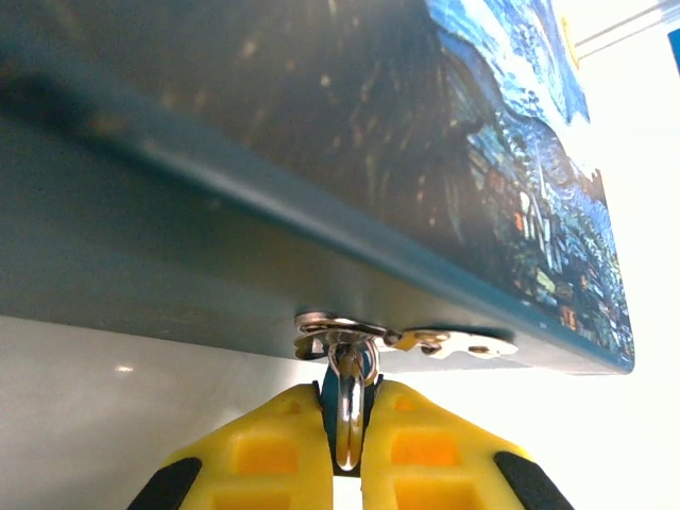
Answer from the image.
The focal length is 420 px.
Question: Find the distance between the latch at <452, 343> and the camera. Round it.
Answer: 8 cm

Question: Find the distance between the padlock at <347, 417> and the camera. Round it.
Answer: 7 cm

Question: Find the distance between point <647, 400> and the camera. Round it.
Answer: 50 cm

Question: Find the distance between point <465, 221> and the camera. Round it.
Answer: 6 cm

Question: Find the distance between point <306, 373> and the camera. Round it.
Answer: 12 cm

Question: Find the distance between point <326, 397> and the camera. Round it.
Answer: 8 cm

